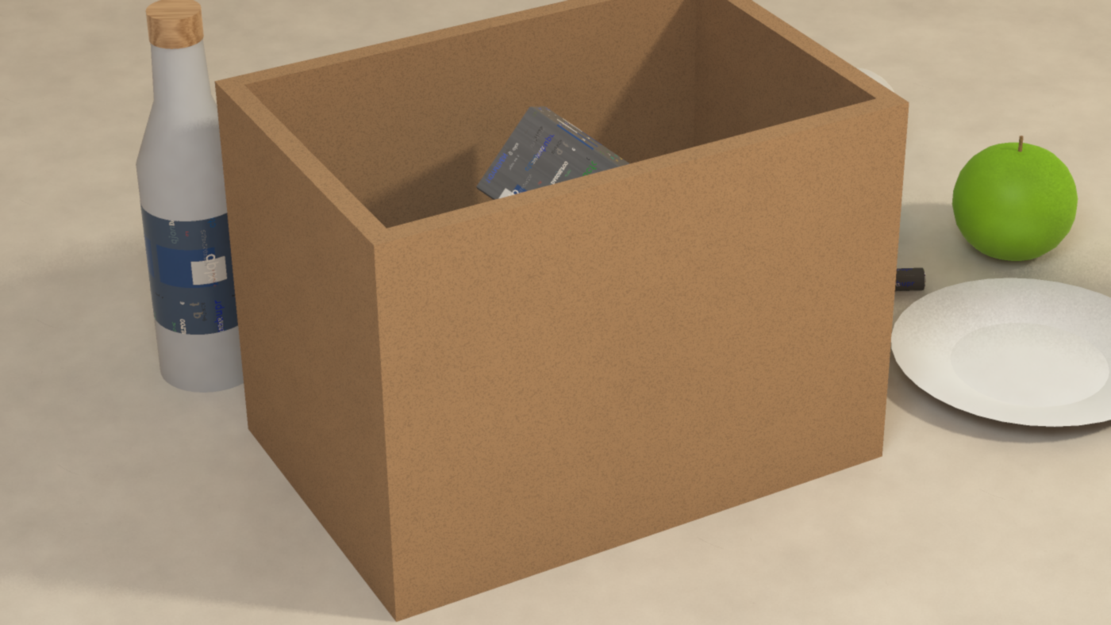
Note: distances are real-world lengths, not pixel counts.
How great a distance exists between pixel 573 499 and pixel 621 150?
24.7 centimetres

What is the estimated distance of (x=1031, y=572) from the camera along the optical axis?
1.20 metres

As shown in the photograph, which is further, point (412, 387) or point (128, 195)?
point (128, 195)

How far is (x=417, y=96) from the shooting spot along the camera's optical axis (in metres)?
1.26

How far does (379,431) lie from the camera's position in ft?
3.68

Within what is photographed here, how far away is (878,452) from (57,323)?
20.11 inches

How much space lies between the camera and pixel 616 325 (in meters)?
1.15

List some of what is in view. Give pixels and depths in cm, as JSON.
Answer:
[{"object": "bottle", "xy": [186, 209], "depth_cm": 129.5}]

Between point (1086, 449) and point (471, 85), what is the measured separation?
0.40 m

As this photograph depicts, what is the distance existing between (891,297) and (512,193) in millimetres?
220

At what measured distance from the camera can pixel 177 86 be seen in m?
1.27

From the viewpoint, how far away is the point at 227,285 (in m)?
1.33

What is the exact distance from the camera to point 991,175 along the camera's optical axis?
4.735 ft

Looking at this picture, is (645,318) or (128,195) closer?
(645,318)

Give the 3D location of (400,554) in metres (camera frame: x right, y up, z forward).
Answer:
(-0.077, -0.121, 1.155)

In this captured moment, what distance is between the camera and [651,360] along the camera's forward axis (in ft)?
3.86

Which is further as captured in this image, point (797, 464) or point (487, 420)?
point (797, 464)

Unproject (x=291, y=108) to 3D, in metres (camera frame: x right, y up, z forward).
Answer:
(-0.140, 0.108, 1.227)
